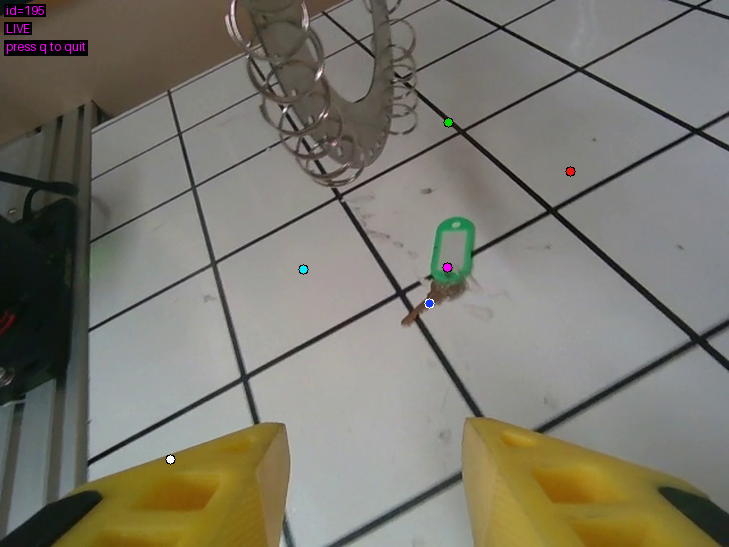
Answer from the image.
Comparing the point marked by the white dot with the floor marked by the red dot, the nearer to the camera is the point marked by the white dot.
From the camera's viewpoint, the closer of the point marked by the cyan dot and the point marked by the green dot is the point marked by the cyan dot.
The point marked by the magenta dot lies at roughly 25.5cm from the camera.
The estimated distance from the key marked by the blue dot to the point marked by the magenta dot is 2.5cm.
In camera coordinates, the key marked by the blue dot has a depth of 24.5cm.
